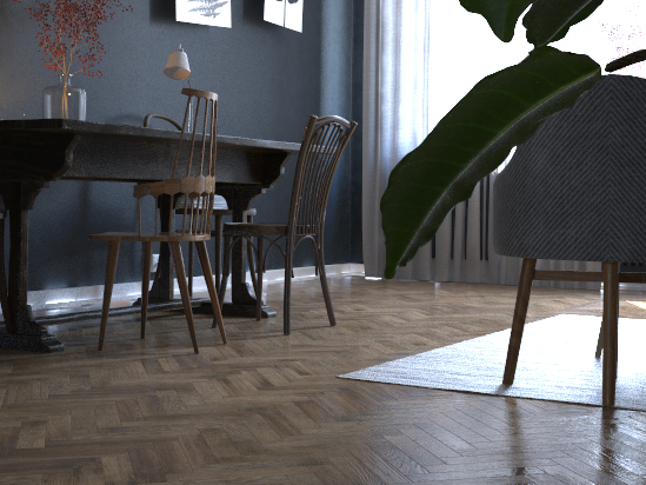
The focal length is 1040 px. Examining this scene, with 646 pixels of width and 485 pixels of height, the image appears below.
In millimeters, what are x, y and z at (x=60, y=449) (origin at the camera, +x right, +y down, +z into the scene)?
(-511, 402, 2092)

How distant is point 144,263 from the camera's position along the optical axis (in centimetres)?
368

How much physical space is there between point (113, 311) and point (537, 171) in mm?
2057

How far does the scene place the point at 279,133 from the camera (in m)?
6.31

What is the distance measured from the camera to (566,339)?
3.77 metres

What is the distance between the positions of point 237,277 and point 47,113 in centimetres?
104

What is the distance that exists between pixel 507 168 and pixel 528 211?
0.14 meters

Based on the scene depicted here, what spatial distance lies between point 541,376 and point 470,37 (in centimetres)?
386

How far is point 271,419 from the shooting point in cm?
237

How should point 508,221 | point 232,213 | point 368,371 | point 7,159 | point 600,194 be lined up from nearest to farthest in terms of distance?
point 600,194
point 508,221
point 368,371
point 7,159
point 232,213

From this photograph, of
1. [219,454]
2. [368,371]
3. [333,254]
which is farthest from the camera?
[333,254]

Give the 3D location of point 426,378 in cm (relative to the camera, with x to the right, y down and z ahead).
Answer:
(29, 38, 291)

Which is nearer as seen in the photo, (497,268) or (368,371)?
(368,371)

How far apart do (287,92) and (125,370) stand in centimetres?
358

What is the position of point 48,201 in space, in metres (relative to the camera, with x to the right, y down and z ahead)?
(-1.23, -0.18, 4.75)

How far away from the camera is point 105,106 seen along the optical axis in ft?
16.5

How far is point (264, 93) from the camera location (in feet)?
20.2

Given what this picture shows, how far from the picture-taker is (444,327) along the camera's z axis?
13.5ft

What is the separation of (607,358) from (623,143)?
1.74 ft

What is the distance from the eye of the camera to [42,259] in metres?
4.74

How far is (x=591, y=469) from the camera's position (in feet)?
6.38

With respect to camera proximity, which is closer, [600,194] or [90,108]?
[600,194]

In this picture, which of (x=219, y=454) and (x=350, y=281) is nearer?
(x=219, y=454)
